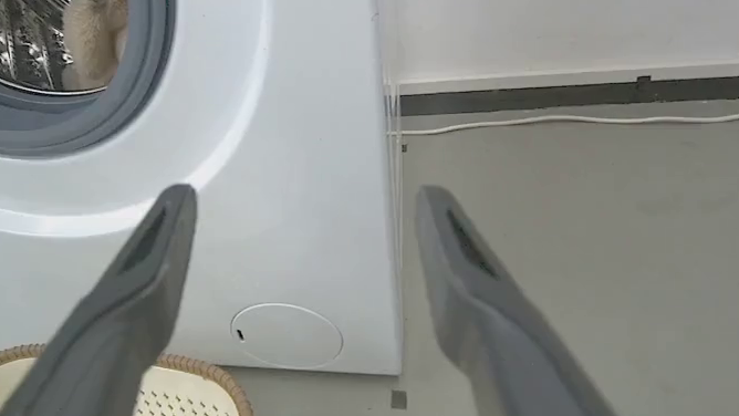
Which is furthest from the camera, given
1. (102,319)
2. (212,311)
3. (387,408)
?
(387,408)

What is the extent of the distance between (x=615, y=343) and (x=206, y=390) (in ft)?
1.438

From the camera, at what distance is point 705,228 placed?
745mm

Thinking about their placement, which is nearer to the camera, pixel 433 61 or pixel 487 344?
pixel 487 344

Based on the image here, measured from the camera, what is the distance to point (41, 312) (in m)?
0.554

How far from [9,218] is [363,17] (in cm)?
39.1

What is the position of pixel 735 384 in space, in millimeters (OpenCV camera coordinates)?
(357, 173, 593)

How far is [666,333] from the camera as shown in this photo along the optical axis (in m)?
0.640

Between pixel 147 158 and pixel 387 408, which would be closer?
pixel 147 158

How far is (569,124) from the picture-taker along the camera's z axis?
0.931m

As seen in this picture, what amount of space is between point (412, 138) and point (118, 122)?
1.974ft

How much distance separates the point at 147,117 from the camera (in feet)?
1.317

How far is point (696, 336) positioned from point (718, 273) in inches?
4.06

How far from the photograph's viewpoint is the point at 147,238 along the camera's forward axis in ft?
0.297

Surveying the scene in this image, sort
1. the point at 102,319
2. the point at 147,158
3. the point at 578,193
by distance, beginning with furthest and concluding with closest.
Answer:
1. the point at 578,193
2. the point at 147,158
3. the point at 102,319

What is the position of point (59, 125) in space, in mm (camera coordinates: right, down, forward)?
(-255, -67, 410)

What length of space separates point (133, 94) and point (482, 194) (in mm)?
562

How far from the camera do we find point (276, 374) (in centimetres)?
61.8

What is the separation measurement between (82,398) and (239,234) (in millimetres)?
395

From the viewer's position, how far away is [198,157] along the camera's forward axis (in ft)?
1.378

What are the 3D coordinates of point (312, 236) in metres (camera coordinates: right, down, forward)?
(-0.049, 0.022, 0.447)

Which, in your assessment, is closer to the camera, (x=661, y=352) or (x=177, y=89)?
(x=177, y=89)

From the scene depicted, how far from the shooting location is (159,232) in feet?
0.300
